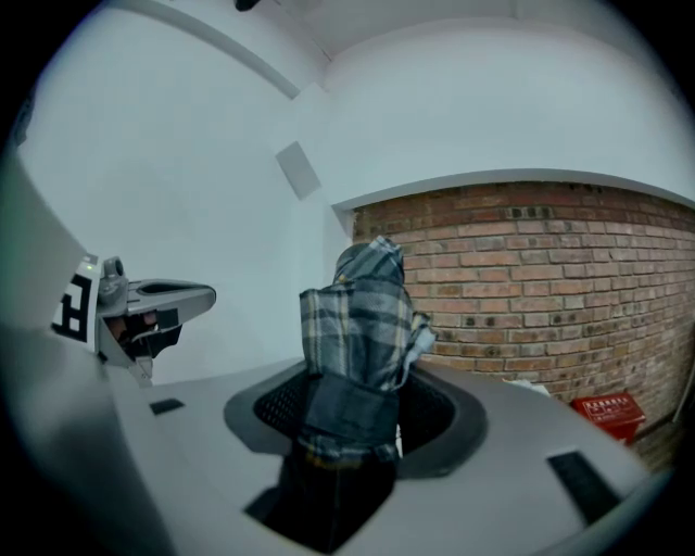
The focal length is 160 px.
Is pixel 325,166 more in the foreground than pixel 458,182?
no

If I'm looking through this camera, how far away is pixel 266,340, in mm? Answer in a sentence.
Pixel 266,340 sits about 574 millimeters away.

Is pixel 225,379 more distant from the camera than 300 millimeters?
yes

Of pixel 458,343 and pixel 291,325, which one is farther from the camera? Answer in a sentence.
Pixel 291,325 is deeper.

